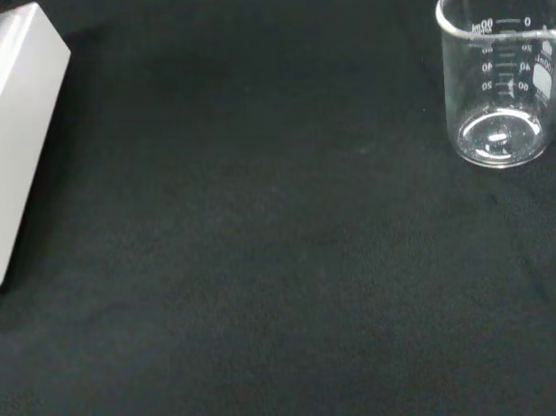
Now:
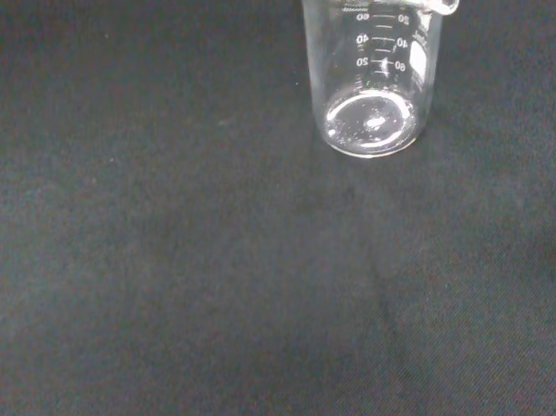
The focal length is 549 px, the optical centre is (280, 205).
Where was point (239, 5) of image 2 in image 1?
[358, 50]
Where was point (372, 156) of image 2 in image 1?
[506, 166]
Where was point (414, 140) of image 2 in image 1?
[543, 150]
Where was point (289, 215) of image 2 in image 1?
[439, 222]
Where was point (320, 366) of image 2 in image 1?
[492, 345]
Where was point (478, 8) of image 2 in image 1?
out of view
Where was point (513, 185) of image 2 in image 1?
out of view
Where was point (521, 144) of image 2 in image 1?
out of view
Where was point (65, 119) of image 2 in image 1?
[227, 159]
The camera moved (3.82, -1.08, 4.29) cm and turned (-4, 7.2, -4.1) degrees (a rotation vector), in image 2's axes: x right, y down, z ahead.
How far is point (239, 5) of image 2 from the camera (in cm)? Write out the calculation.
Same point in image 1: (358, 50)
Lens distortion: small
Without the rotation = (358, 50) rotated by (4, -7.2, 4.1) degrees = (302, 13)
Disparity in x = 302 - 239 = 63 px
Pixels from centre = 302 - 280 = 22 px
Depth = (focal length × move right - pixels from centre × move ahead) / disparity = (549 × 3.82 - 22 × 4.29) / 63 = (2097.18 - 94.38) / 63 = 2002.8 / 63 = 31.8 cm
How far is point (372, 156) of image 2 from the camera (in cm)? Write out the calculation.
Same point in image 1: (506, 166)
Lens distortion: small
Without the rotation = (506, 166) rotated by (4, -7.2, 4.1) degrees = (433, 143)
Disparity in x = 433 - 372 = 61 px
Pixels from centre = 433 - 280 = 153 px
Depth = (focal length × move right - pixels from centre × move ahead) / disparity = (549 × 3.82 - 153 × 4.29) / 61 = (2097.18 - 656.37) / 61 = 1440.81 / 61 = 23.6 cm
